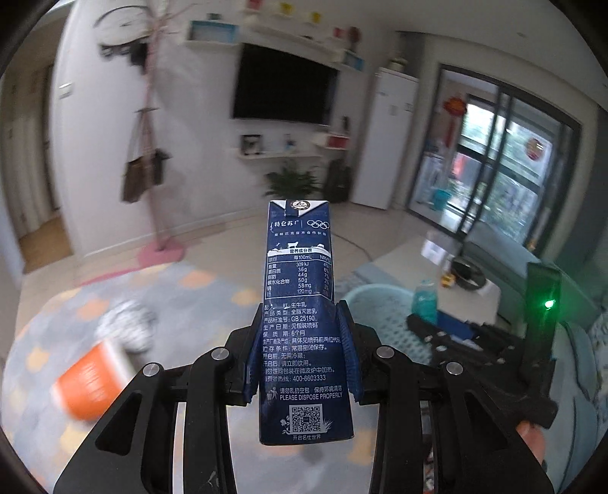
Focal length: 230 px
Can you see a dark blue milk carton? yes
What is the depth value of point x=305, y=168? ~2.308 m
